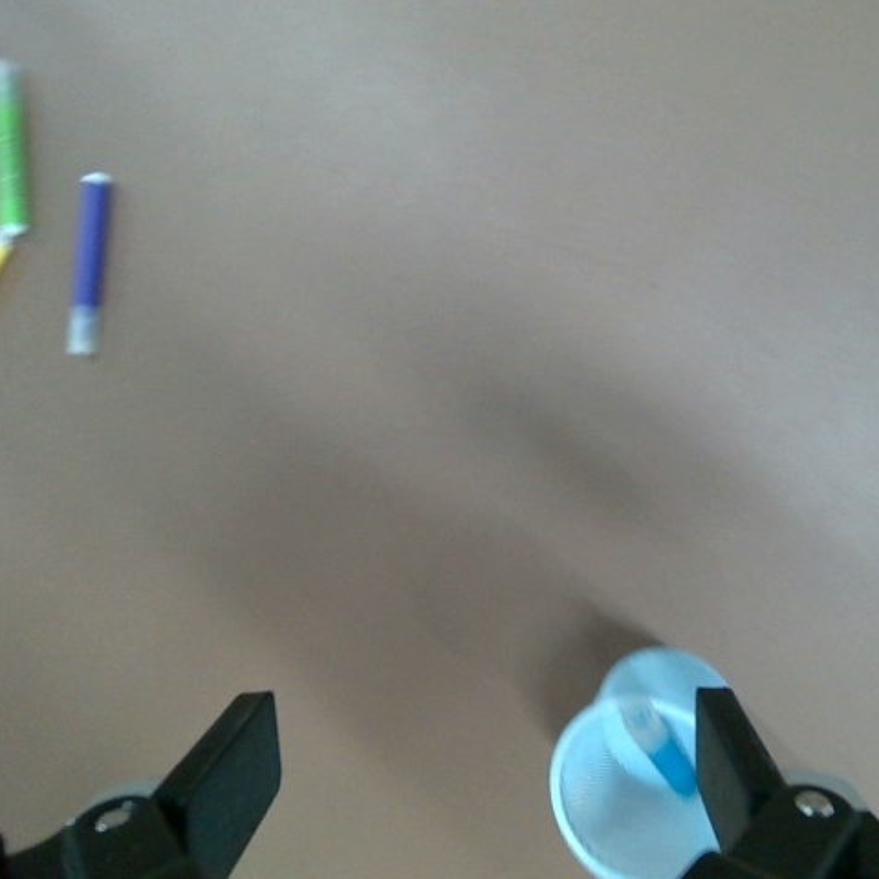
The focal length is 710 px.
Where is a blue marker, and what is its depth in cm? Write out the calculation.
Pixel: (96, 184)
Opposite edges: (81, 353), (97, 172)
Span in pixels = √((97 - 81)² + (353 - 172)²) = 182 px
Actual span ≈ 13.3 cm
Depth = focal length × actual span / span in pixels = 710 × 13.3 / 182 = 51.9 cm
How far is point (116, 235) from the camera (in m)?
0.523
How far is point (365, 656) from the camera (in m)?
0.467
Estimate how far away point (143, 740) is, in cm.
52.5
